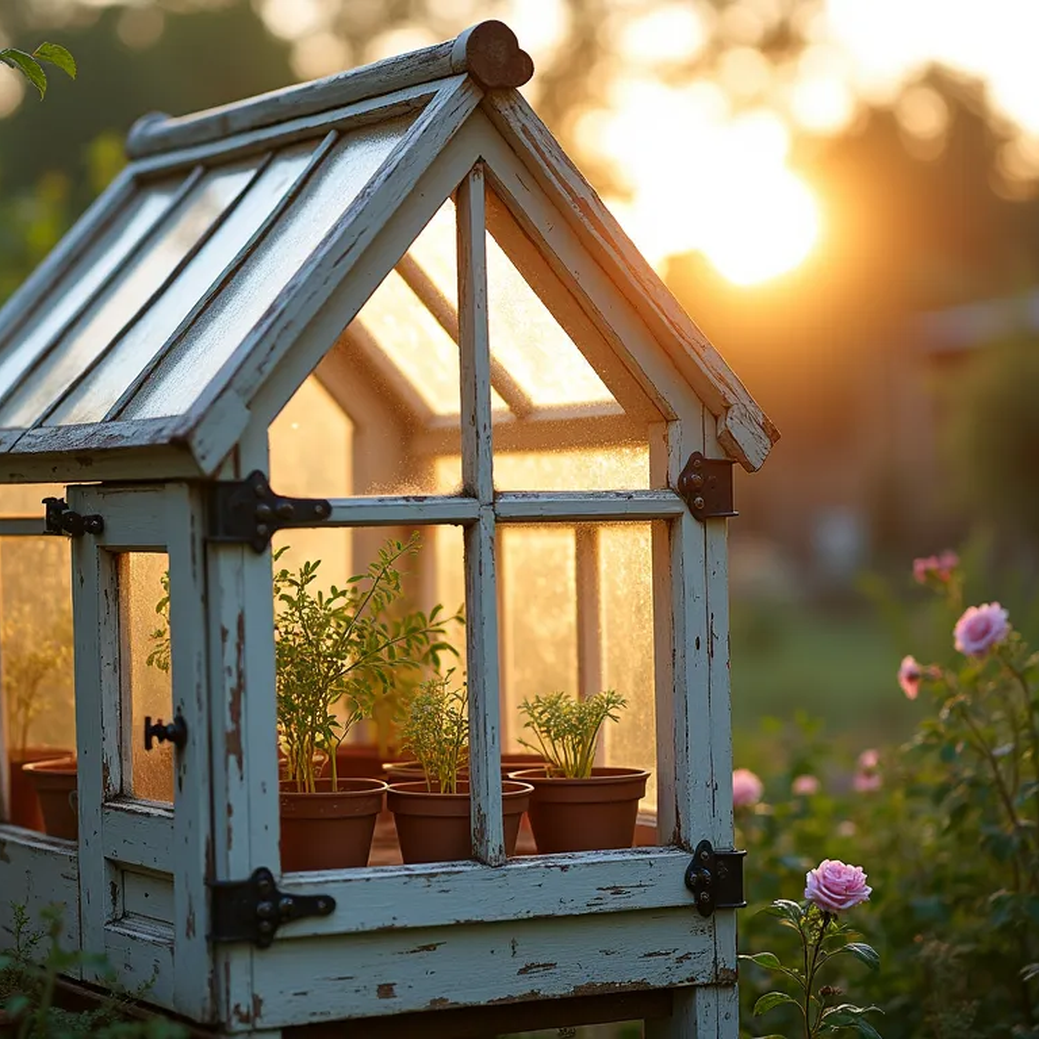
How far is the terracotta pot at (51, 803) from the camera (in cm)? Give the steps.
Endpoints: (48, 760), (62, 839)
Actual span ~ 18.8 cm
Apparent span = sqrt((62 - 48)**2 + (839 - 760)**2) = 80 px
Focal length ~ 1760 px
Distance from the camera = focal length * actual span / apparent span = 1760 * 18.8 / 80 = 413.6 cm
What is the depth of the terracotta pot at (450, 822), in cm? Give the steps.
Endpoints: (386, 803), (531, 792)
Actual span ~ 29.5 cm
Apparent span = sqrt((531 - 386)**2 + (803 - 792)**2) = 145 px
Distance from the camera = focal length * actual span / apparent span = 1760 * 29.5 / 145 = 358.1 cm
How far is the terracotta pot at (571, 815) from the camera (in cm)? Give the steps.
Endpoints: (511, 775), (649, 775)
Actual span ~ 29.2 cm
Apparent span = 649 - 511 = 138 px
Distance from the camera = focal length * actual span / apparent span = 1760 * 29.2 / 138 = 372.4 cm
